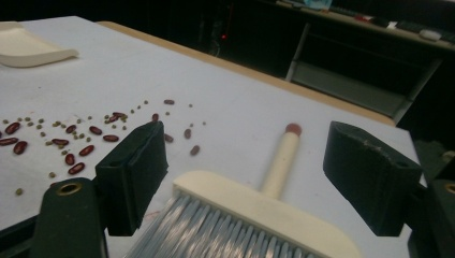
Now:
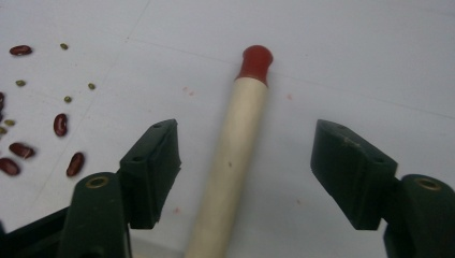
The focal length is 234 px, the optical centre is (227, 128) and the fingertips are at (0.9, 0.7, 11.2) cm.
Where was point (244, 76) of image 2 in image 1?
[288, 132]
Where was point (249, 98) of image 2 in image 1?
[291, 139]
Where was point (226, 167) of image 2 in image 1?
[282, 160]
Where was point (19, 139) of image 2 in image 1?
[166, 133]
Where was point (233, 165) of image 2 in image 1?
[285, 159]
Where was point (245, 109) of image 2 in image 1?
[289, 144]
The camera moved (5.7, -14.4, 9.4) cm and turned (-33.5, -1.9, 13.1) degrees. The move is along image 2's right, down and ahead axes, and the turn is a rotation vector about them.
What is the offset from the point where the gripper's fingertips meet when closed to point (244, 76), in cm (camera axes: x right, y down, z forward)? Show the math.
Match in image 1: (288, 132)
Lens distortion: small
With the camera's turn undone = (288, 132) rotated by (33.5, 1.9, -13.1) degrees = (291, -41)
Disparity in y = -41 − 76 = -117 px
Pixels from centre = -41 − 128 = -169 px
Depth = (focal length × move down − pixels from centre × move ahead) ÷ disparity = (234 × (-14.4) − (-169) × 9.4) ÷ (-117) = (-3369.6 − (-1588.6)) ÷ (-117) = -1781 ÷ (-117) = 15.2 cm
Right of the camera = (x − centre x) × depth ÷ focal length = (244 − 227) × 15.2 ÷ 234 = 1.1 cm
Down from the camera = (y − centre y) × depth ÷ focal length = (76 − 128) × 15.2 ÷ 234 = -3.4 cm
Offset = (right, down, depth) − fingertips = (1.1, -3.4, 15.2) − (0.9, 0.7, 11.2) = (0.2, -4.1, 4.0) cm
Between the fingers? no
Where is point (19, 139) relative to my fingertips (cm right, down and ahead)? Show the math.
Match in image 1: (166, 133)
Lens distortion: small
With the camera's turn undone = (166, 133) rotated by (33.5, 1.9, -13.1) degrees = (151, -1)
Disparity in y = -1 − 139 = -140 px
Pixels from centre = -1 − 128 = -129 px
Depth = (focal length × move down − pixels from centre × move ahead) ÷ disparity = (234 × (-14.4) − (-129) × 9.4) ÷ (-140) = (-3369.6 − (-1212.6)) ÷ (-140) = -2157 ÷ (-140) = 15.4 cm
Right of the camera = (x − centre x) × depth ÷ focal length = (19 − 227) × 15.4 ÷ 234 = -13.7 cm
Down from the camera = (y − centre y) × depth ÷ focal length = (139 − 128) × 15.4 ÷ 234 = 0.7 cm
Offset = (right, down, depth) − fingertips = (-13.7, 0.7, 15.4) − (0.9, 0.7, 11.2) = (-14.6, 0.0, 4.2) cm
Between the fingers? no
